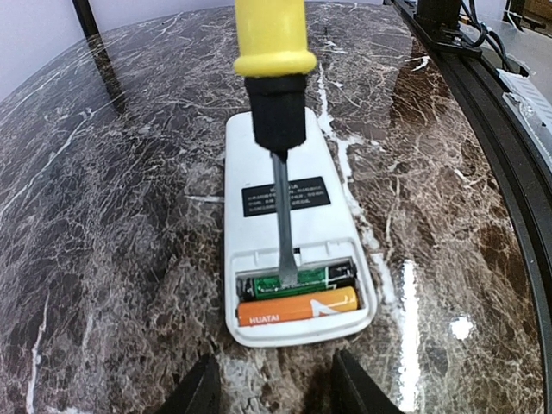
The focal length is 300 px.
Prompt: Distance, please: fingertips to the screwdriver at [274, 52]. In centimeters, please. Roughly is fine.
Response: 9 cm

